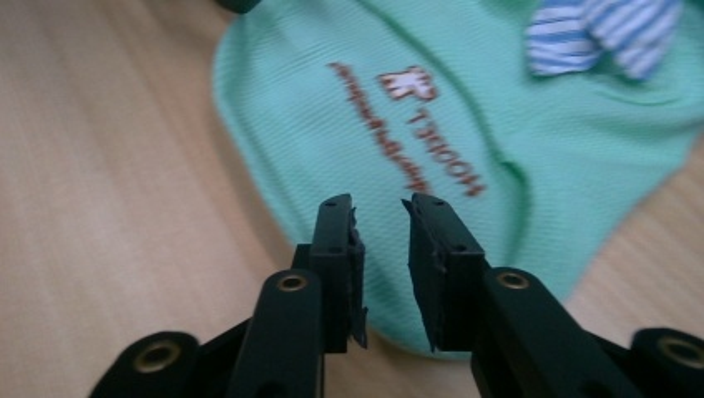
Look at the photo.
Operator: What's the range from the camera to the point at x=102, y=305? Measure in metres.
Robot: Roughly 0.120 m from the viewpoint.
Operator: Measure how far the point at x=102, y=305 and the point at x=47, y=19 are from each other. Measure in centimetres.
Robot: Estimated: 14.5 cm.
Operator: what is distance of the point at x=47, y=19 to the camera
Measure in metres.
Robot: Roughly 0.171 m.
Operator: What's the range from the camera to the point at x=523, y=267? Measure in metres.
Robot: 0.116 m or so.
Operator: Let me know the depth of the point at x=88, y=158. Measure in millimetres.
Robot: I'd say 142 mm.
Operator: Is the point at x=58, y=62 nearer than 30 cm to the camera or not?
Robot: yes
